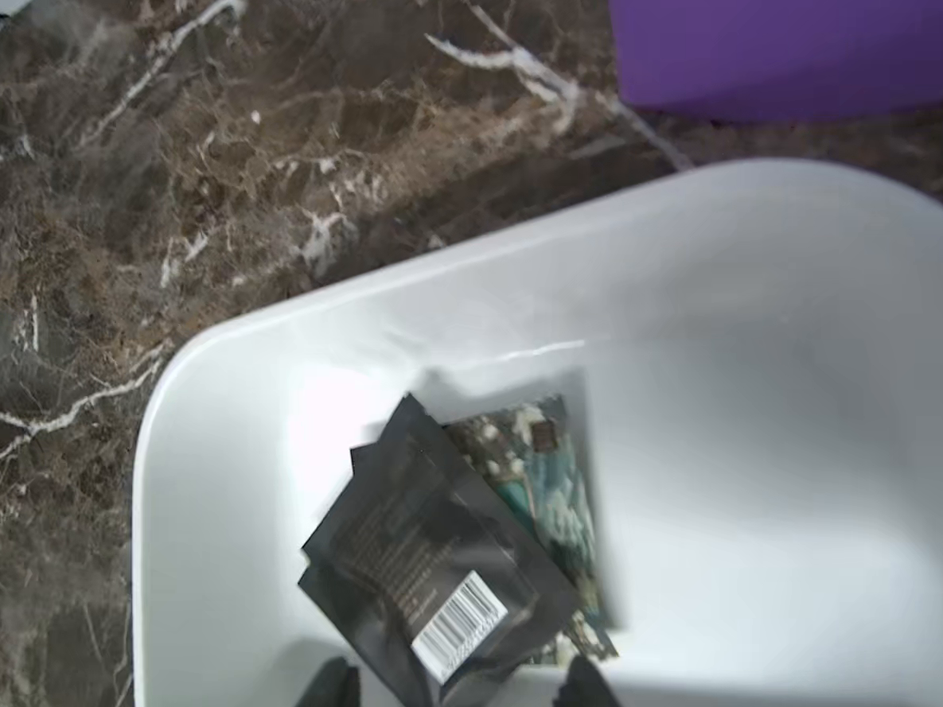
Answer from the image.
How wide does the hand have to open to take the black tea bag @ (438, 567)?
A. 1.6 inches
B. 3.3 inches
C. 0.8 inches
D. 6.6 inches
B.
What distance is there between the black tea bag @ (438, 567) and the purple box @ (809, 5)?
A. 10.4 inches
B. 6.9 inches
B.
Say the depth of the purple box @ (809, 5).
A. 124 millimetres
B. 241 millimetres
A.
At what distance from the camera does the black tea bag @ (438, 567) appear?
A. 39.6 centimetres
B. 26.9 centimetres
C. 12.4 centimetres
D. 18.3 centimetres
D.
